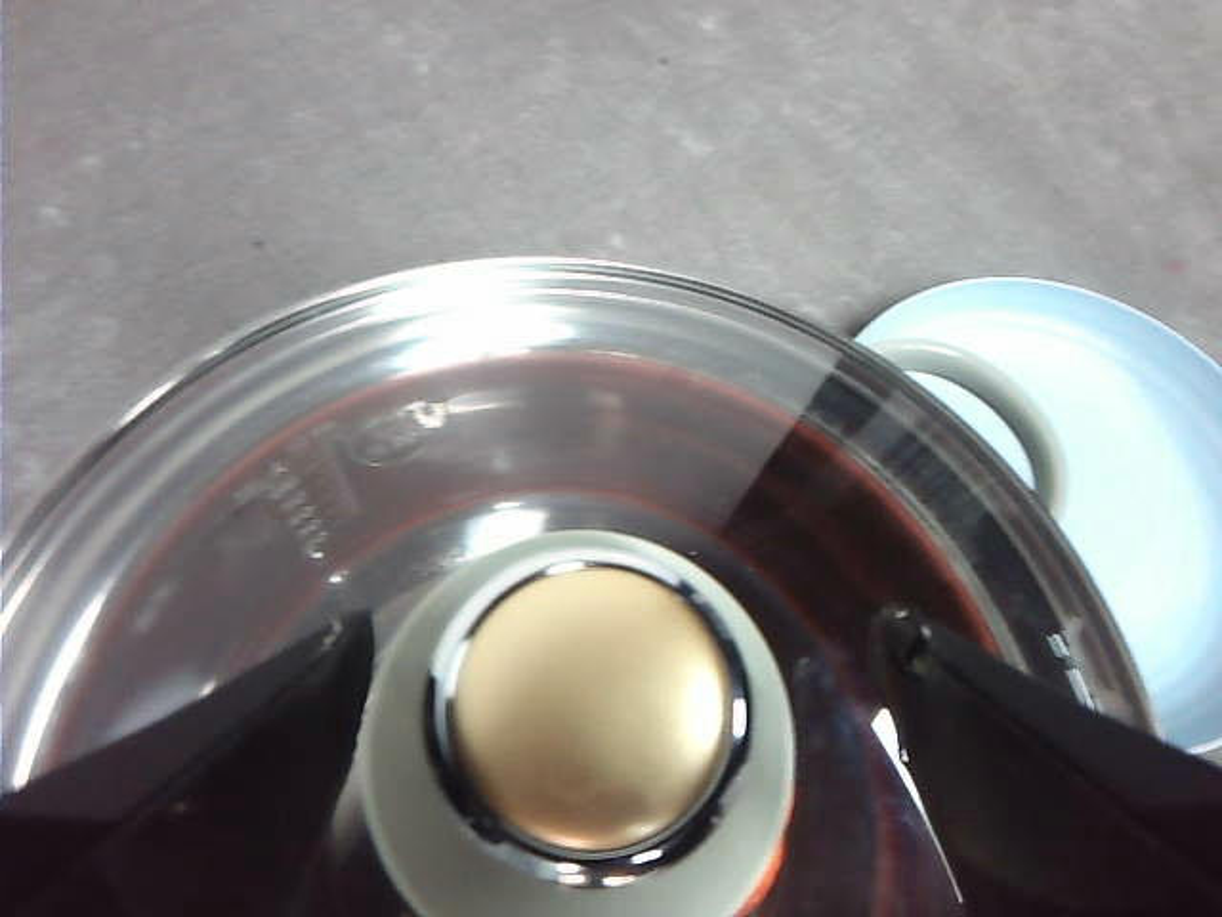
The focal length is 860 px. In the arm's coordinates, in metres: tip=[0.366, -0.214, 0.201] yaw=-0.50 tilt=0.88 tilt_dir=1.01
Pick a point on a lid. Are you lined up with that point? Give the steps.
Lid: at (451, 438)
Going straight down, the gripper lands at: (624, 635)
Gap right in the picture ≈ -0.042 m
Gap up in the picture ≈ 0.079 m
Picture right, in the arm's axes = (cos(yaw), sin(yaw)) = (cos(-0.50), sin(-0.50)) = (0.878, -0.479)
Picture up, in the arm's axes = (-sin(yaw), cos(yaw)) = (0.479, 0.878)
Move = gap right × picture right + gap up × picture up = -0.042 × (0.878, -0.479) + 0.079 × (0.479, 0.878) = (0.001, 0.089) m
New position = tip + move = (0.366, -0.214) + (0.001, 0.089) = (0.367, -0.125) m
Length of the move = √(0.001² + 0.089²) = 0.089 m
Lined up (within 0.02 m)? 0.089 ≥ 0.02, so no
